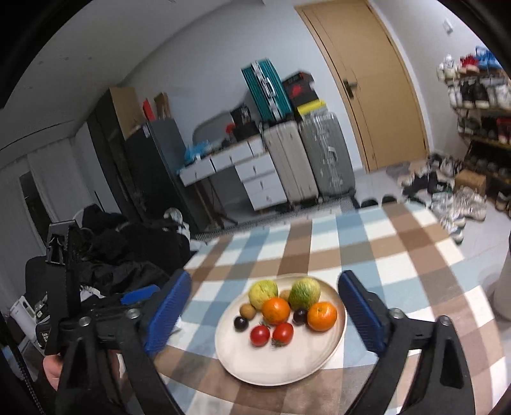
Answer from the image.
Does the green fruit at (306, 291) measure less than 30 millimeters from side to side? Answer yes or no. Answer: No
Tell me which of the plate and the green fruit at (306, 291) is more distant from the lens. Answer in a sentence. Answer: Depth comparison of the plate and the green fruit at (306, 291): the farther is the green fruit.
